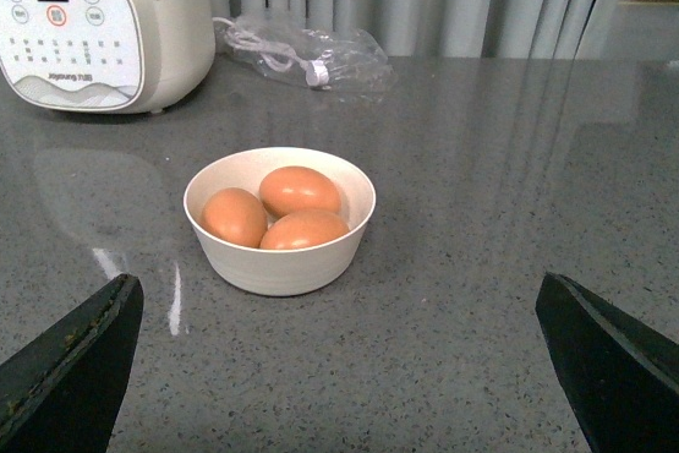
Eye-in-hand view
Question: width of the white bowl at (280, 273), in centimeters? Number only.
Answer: 11

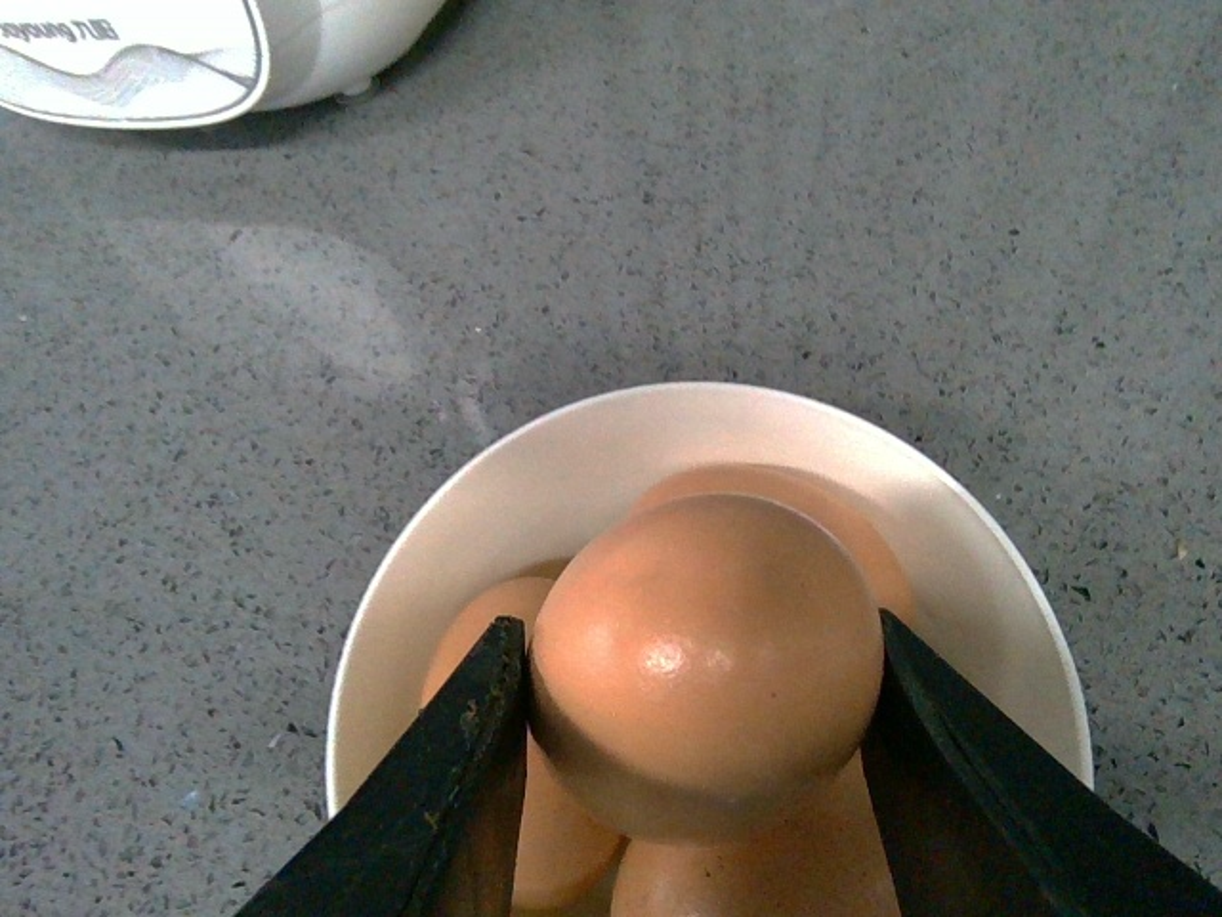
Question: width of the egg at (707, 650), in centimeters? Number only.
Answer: 4

